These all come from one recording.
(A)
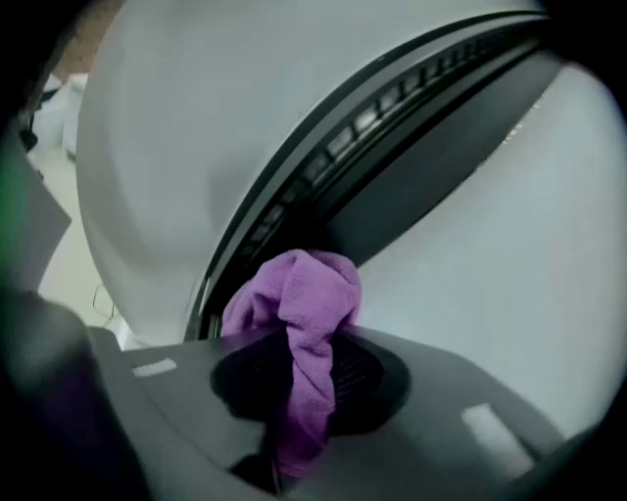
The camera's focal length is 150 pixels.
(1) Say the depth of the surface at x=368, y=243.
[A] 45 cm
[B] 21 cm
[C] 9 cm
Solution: [C]
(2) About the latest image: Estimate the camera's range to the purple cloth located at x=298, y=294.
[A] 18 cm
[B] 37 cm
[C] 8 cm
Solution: [C]
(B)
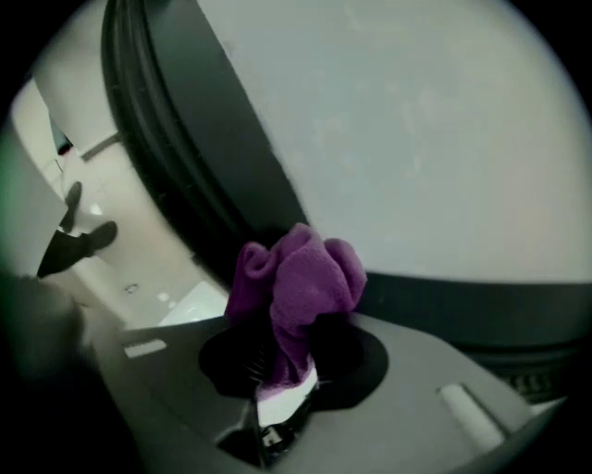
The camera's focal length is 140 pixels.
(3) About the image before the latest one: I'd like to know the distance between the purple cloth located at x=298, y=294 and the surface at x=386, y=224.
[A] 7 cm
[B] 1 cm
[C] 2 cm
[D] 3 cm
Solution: [A]
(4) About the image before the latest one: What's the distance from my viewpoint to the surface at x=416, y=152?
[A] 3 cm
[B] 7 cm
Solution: [B]
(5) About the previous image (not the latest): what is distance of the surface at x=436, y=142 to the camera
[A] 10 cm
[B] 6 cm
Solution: [B]
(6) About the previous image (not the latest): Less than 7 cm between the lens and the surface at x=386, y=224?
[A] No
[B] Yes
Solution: [A]
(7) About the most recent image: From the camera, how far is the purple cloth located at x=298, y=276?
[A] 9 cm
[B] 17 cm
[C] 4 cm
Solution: [A]
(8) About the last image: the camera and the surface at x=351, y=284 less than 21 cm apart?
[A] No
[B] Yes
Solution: [B]
